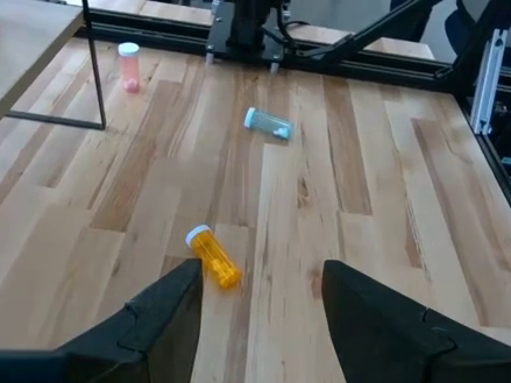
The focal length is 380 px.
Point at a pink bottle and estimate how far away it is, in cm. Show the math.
Location: (128, 48)
Edges: (129, 43), (129, 91)
Apparent size = 91 - 43 = 48 px
True size ≈ 6.3 cm
Distance = focal length × true size / apparent size = 380 × 6.3 / 48 = 49.9 cm
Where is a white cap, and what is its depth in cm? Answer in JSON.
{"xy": [203, 227], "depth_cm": 35.9}
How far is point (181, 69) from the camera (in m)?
0.584
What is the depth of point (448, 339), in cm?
6.3
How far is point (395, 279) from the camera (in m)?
0.374
